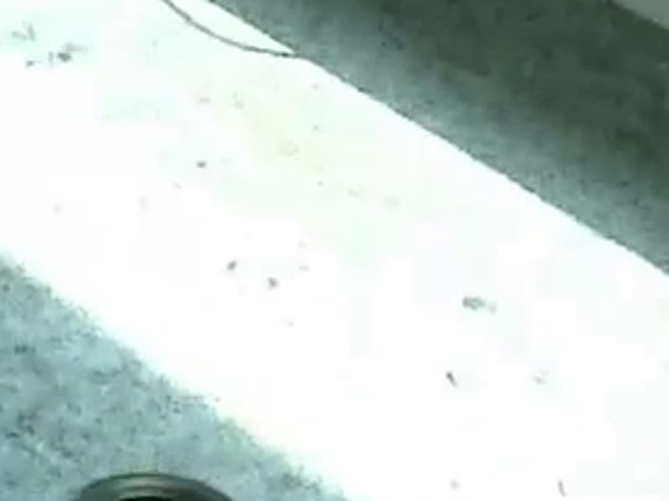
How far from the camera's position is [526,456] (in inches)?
12.20

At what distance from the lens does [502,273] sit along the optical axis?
1.154 feet

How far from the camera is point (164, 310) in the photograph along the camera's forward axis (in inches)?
12.30

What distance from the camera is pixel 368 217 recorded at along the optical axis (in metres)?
0.354

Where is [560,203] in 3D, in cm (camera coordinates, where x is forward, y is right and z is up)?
(37.9, 7.4, 1.5)

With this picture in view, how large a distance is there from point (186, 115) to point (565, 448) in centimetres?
16.0

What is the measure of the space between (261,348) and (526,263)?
0.096 meters

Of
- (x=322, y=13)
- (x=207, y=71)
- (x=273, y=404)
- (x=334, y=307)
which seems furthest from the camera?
(x=322, y=13)

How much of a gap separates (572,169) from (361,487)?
153 mm

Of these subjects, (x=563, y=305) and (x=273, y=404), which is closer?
(x=273, y=404)

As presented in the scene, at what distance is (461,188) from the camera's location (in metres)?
0.372

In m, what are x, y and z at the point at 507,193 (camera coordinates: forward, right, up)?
(0.376, 0.057, 0.018)

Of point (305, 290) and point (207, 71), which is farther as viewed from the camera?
point (207, 71)

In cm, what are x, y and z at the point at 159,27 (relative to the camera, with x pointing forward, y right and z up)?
(39.0, -6.2, 7.8)

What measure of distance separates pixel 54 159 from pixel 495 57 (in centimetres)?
17.2

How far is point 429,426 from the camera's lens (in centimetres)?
30.8

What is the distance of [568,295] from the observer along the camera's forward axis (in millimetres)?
353

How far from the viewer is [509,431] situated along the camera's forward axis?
31.4 centimetres

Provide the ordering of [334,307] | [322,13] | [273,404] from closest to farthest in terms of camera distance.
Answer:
[273,404] < [334,307] < [322,13]

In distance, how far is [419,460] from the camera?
300mm

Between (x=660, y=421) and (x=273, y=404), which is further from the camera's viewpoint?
(x=660, y=421)

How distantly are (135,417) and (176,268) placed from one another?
0.053 m

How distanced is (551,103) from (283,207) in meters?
0.118
